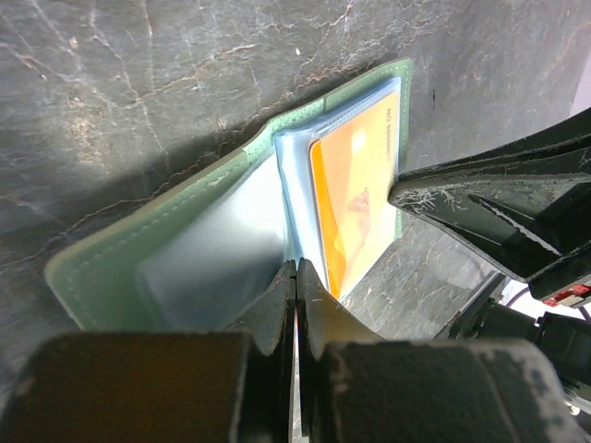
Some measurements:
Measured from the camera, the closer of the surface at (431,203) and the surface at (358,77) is the surface at (358,77).
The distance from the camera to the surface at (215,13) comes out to 4 inches.
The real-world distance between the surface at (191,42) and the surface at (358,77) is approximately 3 inches.
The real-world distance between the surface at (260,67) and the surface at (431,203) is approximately 4 inches.
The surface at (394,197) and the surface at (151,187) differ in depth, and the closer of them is the surface at (151,187).
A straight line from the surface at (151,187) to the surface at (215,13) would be 2 inches long.
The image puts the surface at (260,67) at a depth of 4 inches.
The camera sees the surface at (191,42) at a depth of 4 inches.
